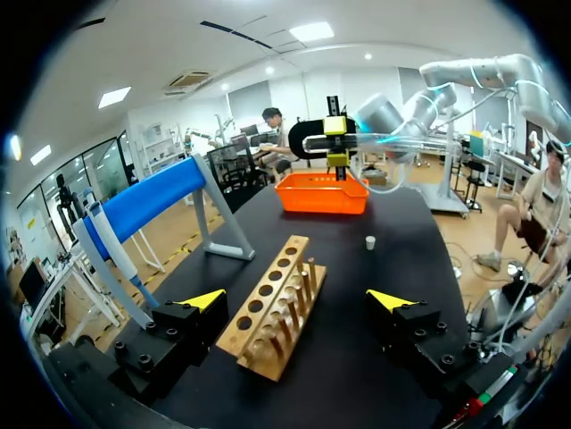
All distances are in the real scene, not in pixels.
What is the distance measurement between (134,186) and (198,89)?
502.0 cm

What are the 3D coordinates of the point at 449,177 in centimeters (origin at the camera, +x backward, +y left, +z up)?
(-174.3, -193.3, 58.0)

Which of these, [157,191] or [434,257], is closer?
[157,191]

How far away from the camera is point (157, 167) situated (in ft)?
11.404

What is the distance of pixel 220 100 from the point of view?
504.6cm

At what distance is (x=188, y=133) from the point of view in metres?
2.217

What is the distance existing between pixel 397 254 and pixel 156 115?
17.327ft

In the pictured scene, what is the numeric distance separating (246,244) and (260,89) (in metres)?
6.023

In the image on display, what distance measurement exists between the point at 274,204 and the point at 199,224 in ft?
1.032

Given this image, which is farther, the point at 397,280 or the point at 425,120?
the point at 425,120

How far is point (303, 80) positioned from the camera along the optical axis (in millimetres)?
4152

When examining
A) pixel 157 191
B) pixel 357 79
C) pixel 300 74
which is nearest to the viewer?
pixel 157 191

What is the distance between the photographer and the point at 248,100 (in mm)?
4994

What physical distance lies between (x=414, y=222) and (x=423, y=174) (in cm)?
327.1

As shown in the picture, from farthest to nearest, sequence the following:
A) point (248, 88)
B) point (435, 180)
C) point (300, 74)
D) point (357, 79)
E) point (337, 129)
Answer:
point (248, 88)
point (300, 74)
point (357, 79)
point (435, 180)
point (337, 129)

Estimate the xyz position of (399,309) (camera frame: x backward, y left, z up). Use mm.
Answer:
(-67, -45, -37)

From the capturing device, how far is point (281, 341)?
0.248m

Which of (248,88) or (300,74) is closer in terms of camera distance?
(300,74)

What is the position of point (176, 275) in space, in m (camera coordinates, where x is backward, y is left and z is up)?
(-0.423, 0.319, -0.139)

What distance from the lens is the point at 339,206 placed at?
1.855ft

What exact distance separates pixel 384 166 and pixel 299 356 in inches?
140.63

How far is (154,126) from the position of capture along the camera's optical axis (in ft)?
10.194

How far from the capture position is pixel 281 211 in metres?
0.648
